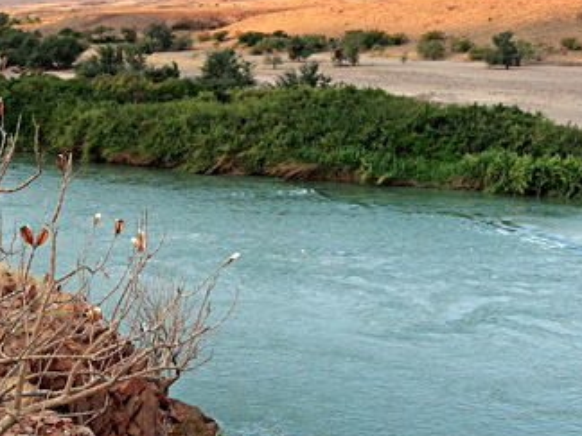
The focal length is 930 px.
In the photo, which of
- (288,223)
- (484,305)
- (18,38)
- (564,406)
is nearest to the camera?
(564,406)

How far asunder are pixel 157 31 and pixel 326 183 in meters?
28.7

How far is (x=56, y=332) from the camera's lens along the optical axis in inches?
147

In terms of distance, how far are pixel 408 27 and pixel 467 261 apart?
3908 cm

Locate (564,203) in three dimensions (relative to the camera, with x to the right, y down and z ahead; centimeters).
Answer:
(530, -32, 1930)

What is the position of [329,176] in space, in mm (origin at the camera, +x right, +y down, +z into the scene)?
(815, -949, 21286)

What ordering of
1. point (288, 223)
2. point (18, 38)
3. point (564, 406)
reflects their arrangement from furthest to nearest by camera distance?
point (18, 38), point (288, 223), point (564, 406)

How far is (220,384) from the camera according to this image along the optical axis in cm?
956

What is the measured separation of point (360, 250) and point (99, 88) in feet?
43.3

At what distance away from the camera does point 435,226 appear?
1705 centimetres

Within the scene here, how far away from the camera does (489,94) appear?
29214 millimetres

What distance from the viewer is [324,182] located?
21085mm

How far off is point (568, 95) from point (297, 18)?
33980 mm

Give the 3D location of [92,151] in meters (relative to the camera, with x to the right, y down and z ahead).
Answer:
(-4.98, -1.67, 22.88)

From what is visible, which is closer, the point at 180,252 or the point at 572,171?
the point at 180,252

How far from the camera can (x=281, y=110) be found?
22.8 m

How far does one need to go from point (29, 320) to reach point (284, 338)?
23.9 ft

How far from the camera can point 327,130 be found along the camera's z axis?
21.8 metres

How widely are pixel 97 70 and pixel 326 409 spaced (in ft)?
80.0

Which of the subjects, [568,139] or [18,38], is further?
[18,38]

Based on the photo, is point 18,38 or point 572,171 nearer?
point 572,171

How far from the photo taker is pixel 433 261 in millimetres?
14794

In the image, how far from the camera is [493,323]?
39.2 ft
